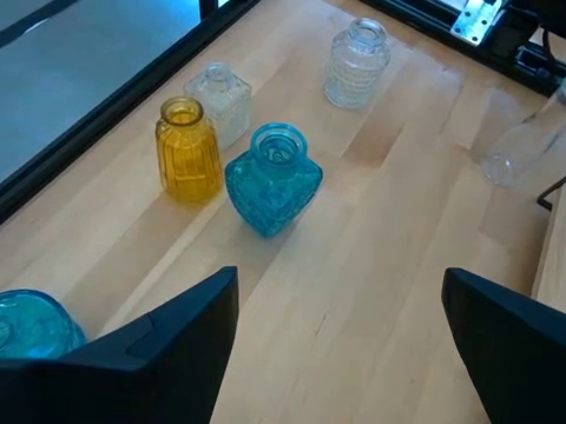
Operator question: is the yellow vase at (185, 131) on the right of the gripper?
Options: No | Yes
No
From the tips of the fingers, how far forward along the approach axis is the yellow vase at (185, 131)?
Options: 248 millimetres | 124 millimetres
248 millimetres
